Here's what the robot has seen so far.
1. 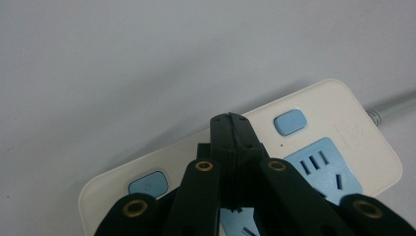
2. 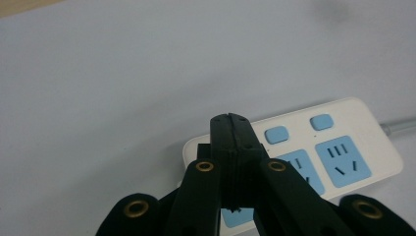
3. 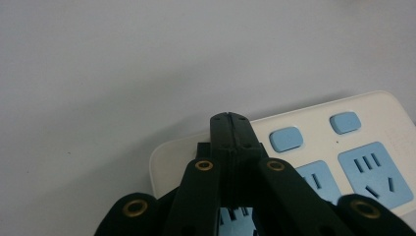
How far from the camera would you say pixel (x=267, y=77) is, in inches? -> 6.7
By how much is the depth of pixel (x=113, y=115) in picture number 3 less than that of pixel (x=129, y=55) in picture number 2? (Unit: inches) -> 3.3
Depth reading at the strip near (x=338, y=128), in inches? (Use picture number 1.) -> 4.9
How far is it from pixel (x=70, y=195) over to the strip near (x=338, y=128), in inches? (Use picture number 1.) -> 6.5
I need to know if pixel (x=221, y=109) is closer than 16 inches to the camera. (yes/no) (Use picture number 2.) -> yes
